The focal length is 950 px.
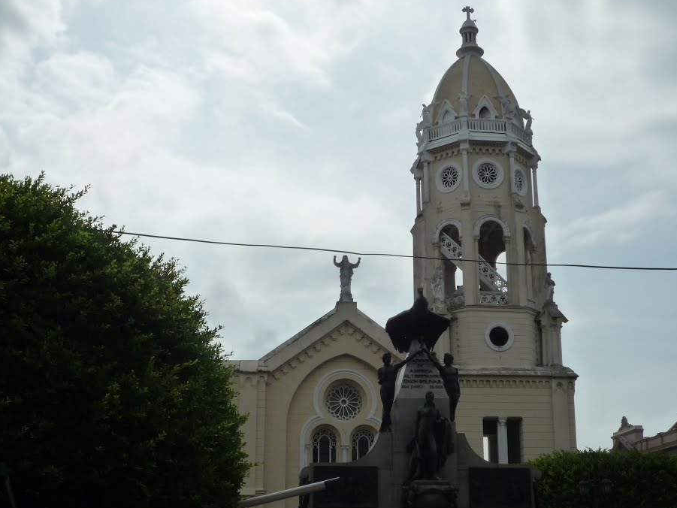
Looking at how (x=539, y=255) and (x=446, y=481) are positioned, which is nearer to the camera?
(x=446, y=481)

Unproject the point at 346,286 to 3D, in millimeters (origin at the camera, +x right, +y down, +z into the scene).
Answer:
(369, 1598, 46216)

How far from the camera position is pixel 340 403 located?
44.6 m

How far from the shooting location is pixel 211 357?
2388 centimetres

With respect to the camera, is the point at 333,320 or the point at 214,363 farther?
the point at 333,320

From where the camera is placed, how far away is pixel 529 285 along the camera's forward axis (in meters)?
47.6

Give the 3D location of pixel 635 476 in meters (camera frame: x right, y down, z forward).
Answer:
(10.91, 8.19, 34.66)

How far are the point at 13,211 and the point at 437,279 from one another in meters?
30.2

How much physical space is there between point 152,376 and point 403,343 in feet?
18.2

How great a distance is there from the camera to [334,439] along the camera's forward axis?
145ft

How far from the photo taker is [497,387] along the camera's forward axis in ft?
147

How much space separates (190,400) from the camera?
20.4 m

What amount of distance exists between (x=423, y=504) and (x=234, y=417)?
1104 centimetres

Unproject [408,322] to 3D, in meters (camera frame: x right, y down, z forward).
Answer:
(1.53, 1.50, 20.68)

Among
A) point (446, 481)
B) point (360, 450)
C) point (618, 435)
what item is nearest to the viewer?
point (446, 481)

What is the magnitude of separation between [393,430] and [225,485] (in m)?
5.47

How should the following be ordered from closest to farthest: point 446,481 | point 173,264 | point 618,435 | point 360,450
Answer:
point 446,481
point 173,264
point 360,450
point 618,435

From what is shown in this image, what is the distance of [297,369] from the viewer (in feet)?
145

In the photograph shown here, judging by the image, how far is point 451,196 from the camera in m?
48.1

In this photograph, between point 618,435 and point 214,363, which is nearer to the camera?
point 214,363

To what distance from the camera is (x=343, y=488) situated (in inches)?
753

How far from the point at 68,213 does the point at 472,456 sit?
9.97m

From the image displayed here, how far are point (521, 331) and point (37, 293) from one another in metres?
31.4
